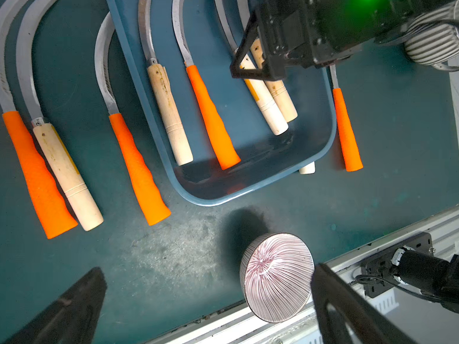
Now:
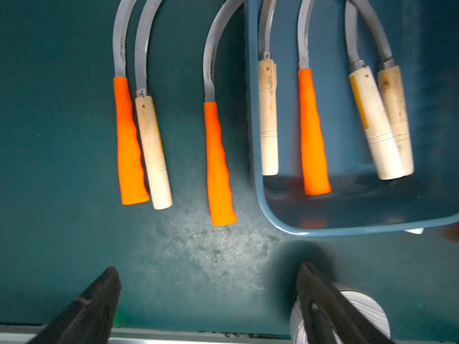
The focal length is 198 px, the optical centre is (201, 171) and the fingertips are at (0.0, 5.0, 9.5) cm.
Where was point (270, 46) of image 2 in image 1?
[155, 52]
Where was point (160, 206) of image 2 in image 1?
[91, 225]
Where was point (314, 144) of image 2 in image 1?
[216, 126]
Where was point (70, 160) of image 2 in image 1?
out of view
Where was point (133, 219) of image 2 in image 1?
[66, 249]
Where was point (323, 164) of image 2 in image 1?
[228, 140]
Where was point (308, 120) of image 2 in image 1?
[205, 108]
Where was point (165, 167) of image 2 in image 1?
[86, 187]
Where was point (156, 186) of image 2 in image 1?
[81, 208]
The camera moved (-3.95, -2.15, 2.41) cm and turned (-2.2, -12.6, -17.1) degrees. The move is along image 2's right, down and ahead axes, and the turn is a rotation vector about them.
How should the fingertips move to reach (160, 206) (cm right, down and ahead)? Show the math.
Same point in image 1: (91, 225)
Lens distortion: small
Without the rotation = (91, 225) rotated by (2.2, 12.6, 17.1) degrees = (134, 187)
Parallax in x = 134 - 160 = -26 px
Pixels from centre = 134 - 201 = -67 px
Depth = (focal length × move right - pixels from centre × move ahead) / parallax = (198 × (-3.95) - (-67) × 2.41) / (-26) = (-782.1 - (-161.47)) / (-26) = -620.63 / (-26) = 23.9 cm
Right of the camera ≈ -4.9 cm
Down from the camera ≈ 3.9 cm
Offset = (right, down, depth) - fingertips = (-4.9, 3.9, 23.9) - (0.0, 5.0, 9.5) = (-4.9, -1.1, 14.4) cm
Between the fingers? no
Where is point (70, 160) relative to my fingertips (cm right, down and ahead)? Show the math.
Same point in image 1: out of view, so can't triangulate
Depth by eye ≈ 25.1 cm
Right of the camera = (x - centre x) × depth / focal length = (70 - 201) × 25.1 / 198 = -16.6 cm
Down from the camera = (y - centre y) × depth / focal length = (160 - 171) × 25.1 / 198 = -1.4 cm
Offset = (right, down, depth) - fingertips = (-16.6, -1.4, 25.1) - (0.0, 5.0, 9.5) = (-16.6, -6.4, 15.6) cm
Between the fingers? no
